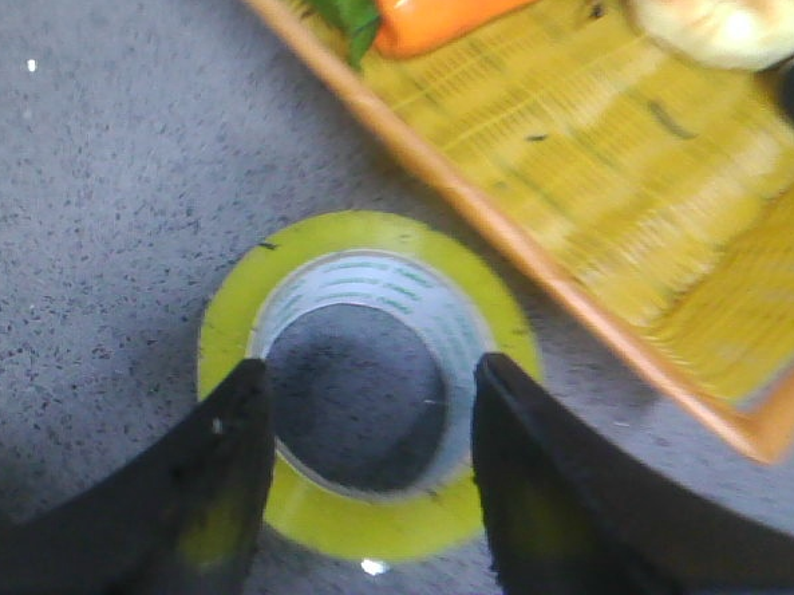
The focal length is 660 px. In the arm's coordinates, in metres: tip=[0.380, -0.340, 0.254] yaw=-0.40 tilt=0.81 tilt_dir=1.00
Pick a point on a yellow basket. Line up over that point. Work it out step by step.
Yellow basket: at (629, 172)
Spot straight below the gripper: (312, 479)
Error right in the picture ≈ 0.146 m
Error up in the picture ≈ 0.147 m
Picture right, in the arm's axes = (cos(yaw), sin(yaw)) = (cos(-0.40), sin(-0.40)) = (0.921, -0.389)
Picture up, in the arm's axes = (-sin(yaw), cos(yaw)) = (0.389, 0.921)
Move = error right × picture right + error up × picture up = 0.146 × (0.921, -0.389) + 0.147 × (0.389, 0.921) = (0.192, 0.079) m
Target = tip + move = (0.380, -0.340) + (0.192, 0.079) = (0.572, -0.261) m
Length of the move = √(0.192² + 0.079²) = 0.208 m
Lined up before moving (within 0.02 m)? 0.208 ≥ 0.02, so no
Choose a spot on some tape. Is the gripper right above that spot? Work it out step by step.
Tape: at (379, 260)
Spot straight below the gripper: (312, 479)
Error right in the picture ≈ 0.022 m
Error up in the picture ≈ 0.077 m
Picture right, in the arm's axes = (cos(yaw), sin(yaw)) = (cos(-0.40), sin(-0.40)) = (0.921, -0.389)
Picture up, in the arm's axes = (-sin(yaw), cos(yaw)) = (0.389, 0.921)
Move = error right × picture right + error up × picture up = 0.022 × (0.921, -0.389) + 0.077 × (0.389, 0.921) = (0.050, 0.062) m
Target = tip + move = (0.380, -0.340) + (0.050, 0.062) = (0.430, -0.278) m
Length of the move = √(0.050² + 0.062²) = 0.080 m
Lined up (within 0.02 m)? 0.080 ≥ 0.02, so no
